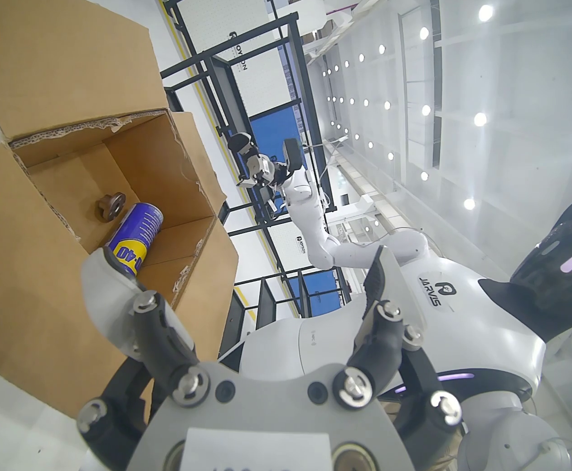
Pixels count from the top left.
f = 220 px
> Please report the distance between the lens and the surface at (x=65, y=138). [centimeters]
20.1 cm
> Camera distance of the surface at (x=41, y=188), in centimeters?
27.0 cm
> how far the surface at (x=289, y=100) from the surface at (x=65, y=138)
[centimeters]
295.8 cm
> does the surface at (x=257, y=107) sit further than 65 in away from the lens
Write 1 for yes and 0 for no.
1
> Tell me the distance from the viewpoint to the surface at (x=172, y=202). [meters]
0.467 m
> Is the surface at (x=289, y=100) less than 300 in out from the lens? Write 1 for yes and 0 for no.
1
